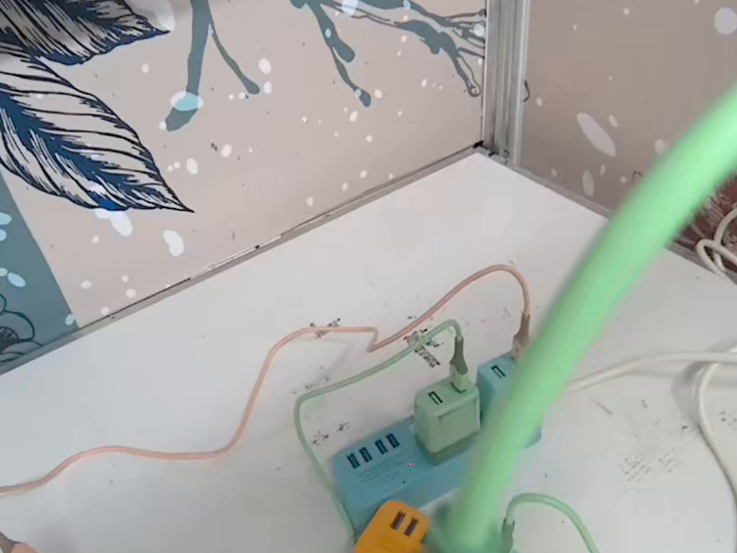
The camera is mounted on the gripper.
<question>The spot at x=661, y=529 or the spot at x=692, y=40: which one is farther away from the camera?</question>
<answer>spot at x=692, y=40</answer>
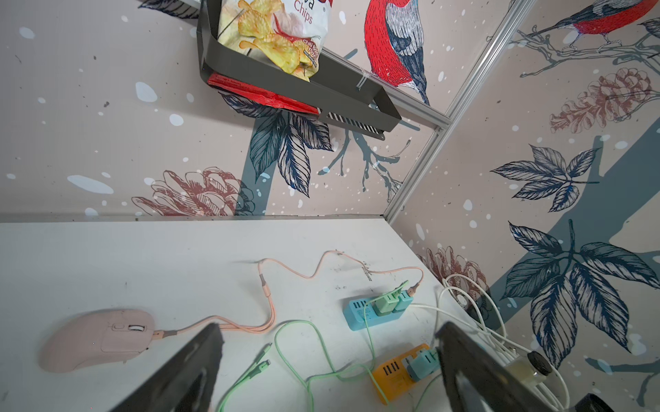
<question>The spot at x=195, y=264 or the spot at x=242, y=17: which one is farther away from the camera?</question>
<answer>spot at x=195, y=264</answer>
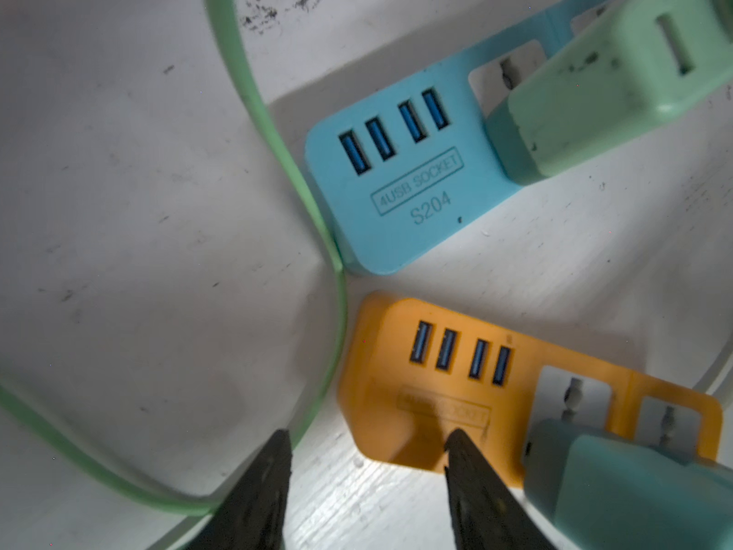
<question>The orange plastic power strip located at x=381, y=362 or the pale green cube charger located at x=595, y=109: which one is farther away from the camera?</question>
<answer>orange plastic power strip</answer>
